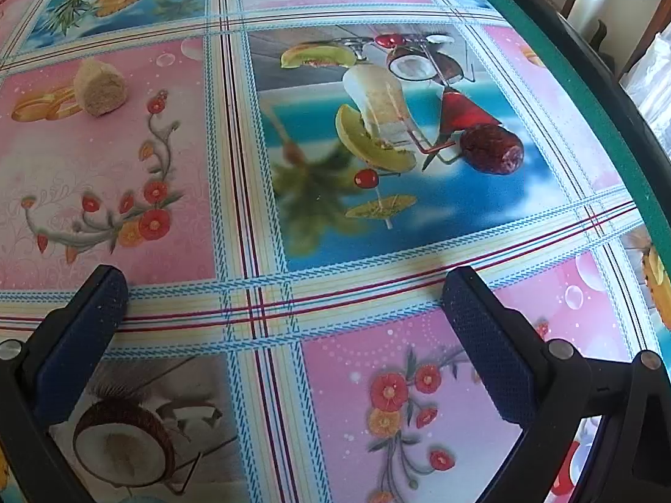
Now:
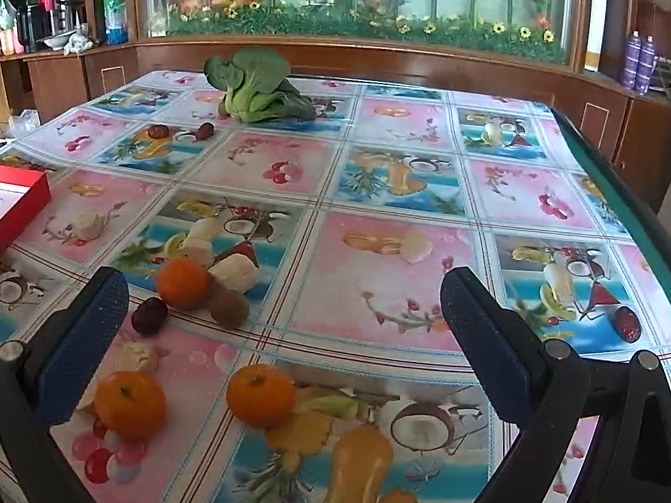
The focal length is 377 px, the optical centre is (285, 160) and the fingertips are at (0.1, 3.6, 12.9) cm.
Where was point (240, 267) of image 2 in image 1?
out of view
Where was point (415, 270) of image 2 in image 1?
[101, 131]
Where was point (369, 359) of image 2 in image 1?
[26, 323]
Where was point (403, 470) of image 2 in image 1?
out of view
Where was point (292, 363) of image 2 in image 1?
out of view
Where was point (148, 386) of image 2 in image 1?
out of view
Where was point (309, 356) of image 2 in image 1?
out of view
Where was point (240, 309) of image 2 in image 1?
out of view
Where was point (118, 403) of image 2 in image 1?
out of view
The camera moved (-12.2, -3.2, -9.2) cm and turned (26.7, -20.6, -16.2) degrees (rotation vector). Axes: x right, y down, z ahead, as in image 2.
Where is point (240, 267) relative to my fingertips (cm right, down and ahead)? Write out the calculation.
In image 1: out of view, so can't triangulate
Depth ≈ 22.9 cm
Right of the camera ≈ -2.8 cm
Down from the camera ≈ 6.8 cm
From the fingertips = (right, down, depth) - fingertips = (-2.8, 6.8, 22.9) - (0.1, 3.6, 12.9) = (-2.9, 3.2, 10.0) cm
Is that point where the fingertips would close? no
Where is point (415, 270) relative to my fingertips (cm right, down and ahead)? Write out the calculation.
In image 1: (101, 131)
Lens distortion: too large to triangulate
Depth ≈ 25.5 cm
Right of the camera ≈ 9.5 cm
Down from the camera ≈ 8.0 cm
From the fingertips = (right, down, depth) - fingertips = (9.5, 8.0, 25.5) - (0.1, 3.6, 12.9) = (9.4, 4.4, 12.6) cm
Is that point where the fingertips would close? no
